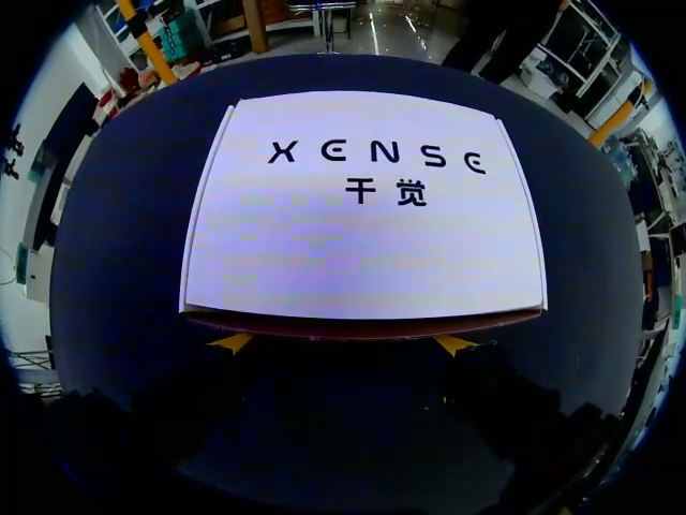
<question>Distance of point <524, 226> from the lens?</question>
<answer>88 mm or so.</answer>
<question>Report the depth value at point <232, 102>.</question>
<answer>Somewhere near 172 mm.</answer>
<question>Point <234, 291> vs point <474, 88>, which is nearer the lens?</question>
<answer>point <234, 291></answer>
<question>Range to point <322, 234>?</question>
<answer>Somewhere near 83 mm.</answer>
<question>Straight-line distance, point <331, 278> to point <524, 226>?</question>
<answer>I get 99 mm.</answer>
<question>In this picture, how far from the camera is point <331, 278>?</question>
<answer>Close to 78 mm.</answer>
